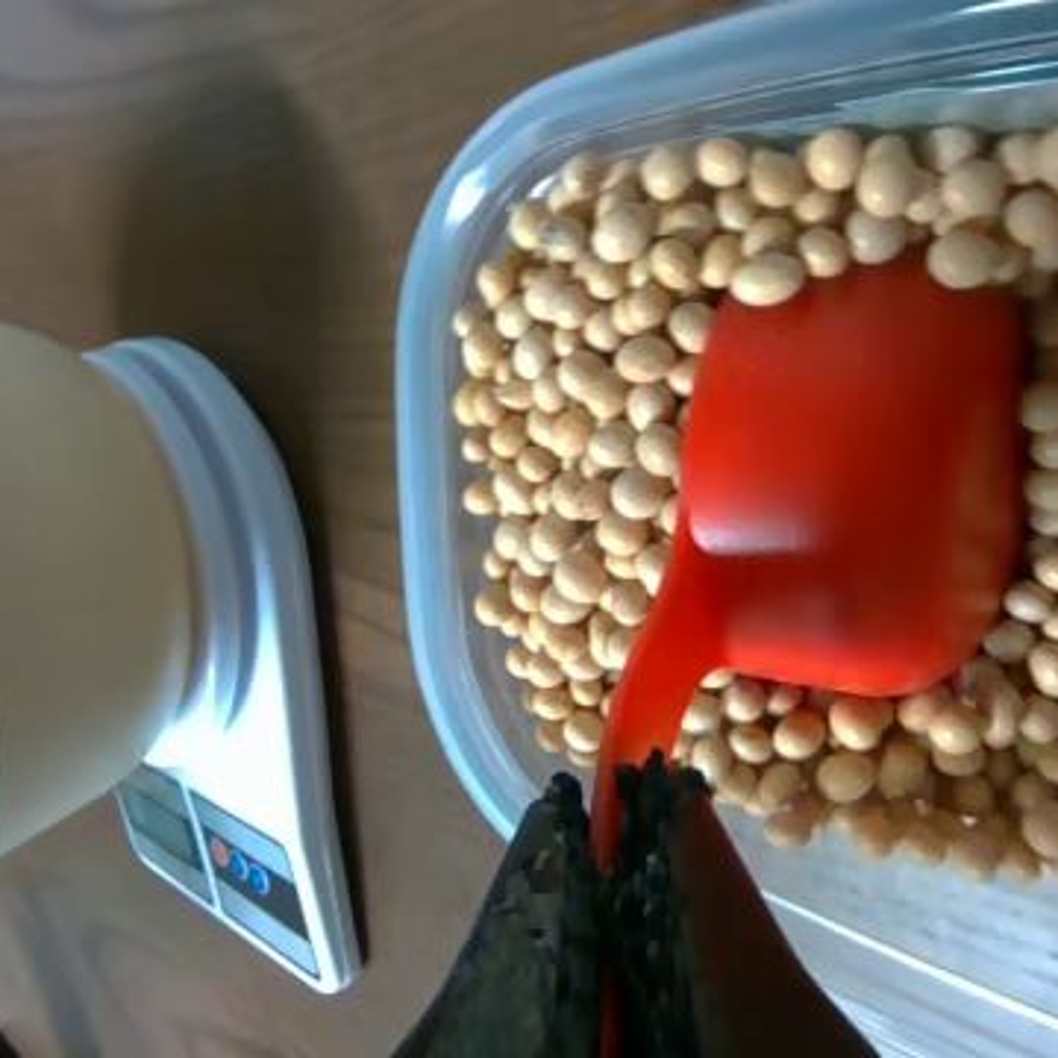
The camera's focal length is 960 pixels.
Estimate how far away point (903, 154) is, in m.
0.11
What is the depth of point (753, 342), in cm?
11.5
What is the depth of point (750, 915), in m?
0.07
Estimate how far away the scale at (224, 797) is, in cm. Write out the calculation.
Real size ≈ 22.0 cm
Opposite edges: (168, 341), (246, 938)
Apparent size = √((246 - 168)² + (938 - 341)²) = 602 px
Depth = focal length · real size / apparent size = 960 · 22.0 / 602 = 35.1 cm
